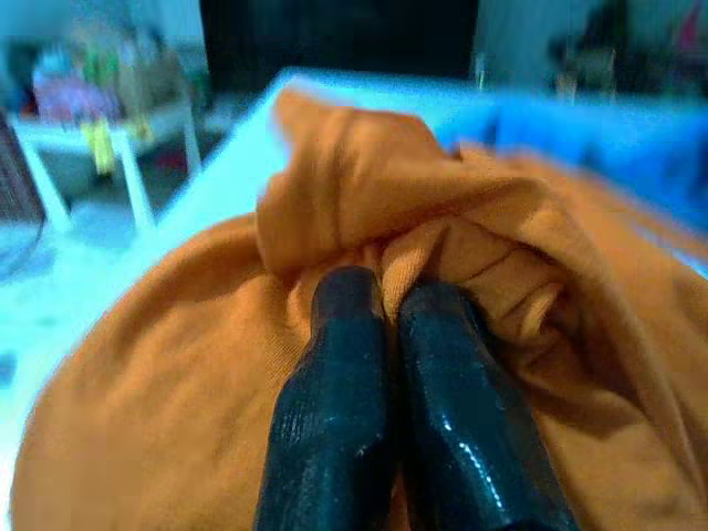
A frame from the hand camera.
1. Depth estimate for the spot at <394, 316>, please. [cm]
That's 8 centimetres.
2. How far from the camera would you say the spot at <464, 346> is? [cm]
I'd say 7 centimetres.
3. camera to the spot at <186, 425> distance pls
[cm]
It's 9 centimetres away.
